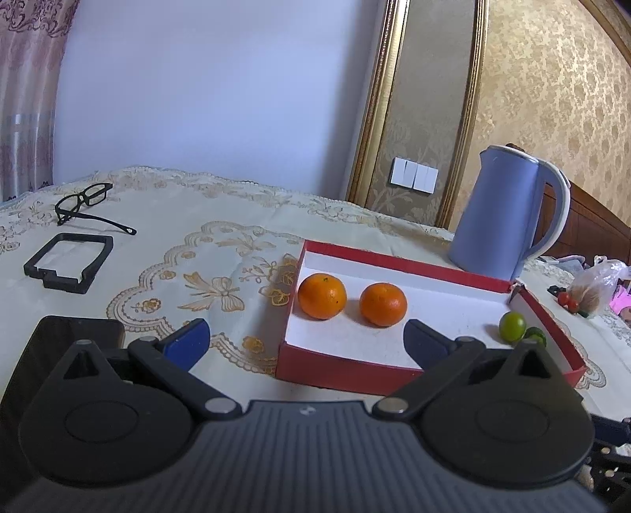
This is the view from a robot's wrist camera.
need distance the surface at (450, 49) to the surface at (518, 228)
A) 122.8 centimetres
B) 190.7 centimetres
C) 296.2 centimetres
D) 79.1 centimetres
D)
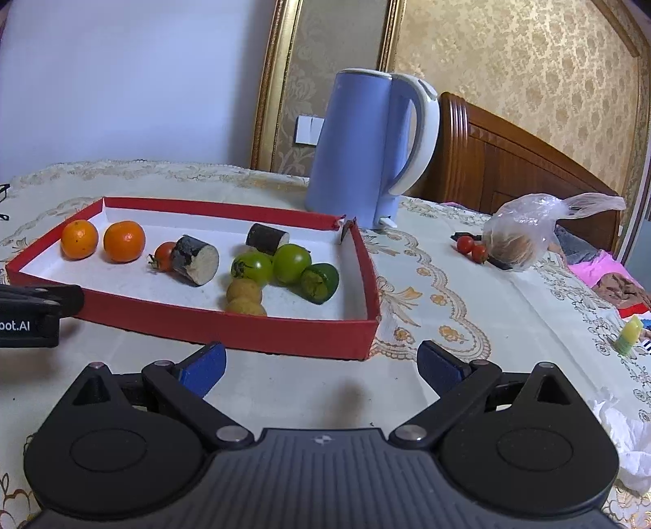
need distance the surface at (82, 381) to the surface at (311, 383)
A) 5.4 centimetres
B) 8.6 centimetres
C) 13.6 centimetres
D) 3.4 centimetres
C)
